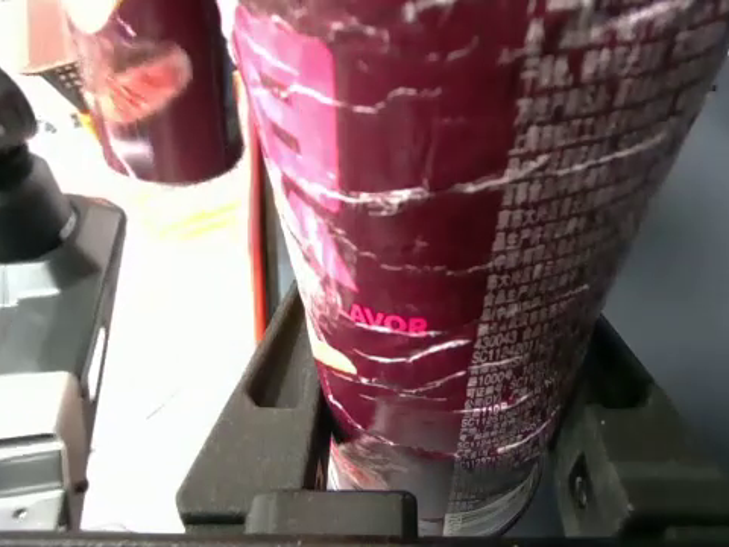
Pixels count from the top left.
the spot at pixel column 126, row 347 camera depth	45 cm
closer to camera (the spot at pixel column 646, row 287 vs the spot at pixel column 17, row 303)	the spot at pixel column 646, row 287
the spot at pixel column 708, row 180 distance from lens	28 cm
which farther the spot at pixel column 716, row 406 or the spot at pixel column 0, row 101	the spot at pixel column 0, row 101
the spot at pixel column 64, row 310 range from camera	43 cm
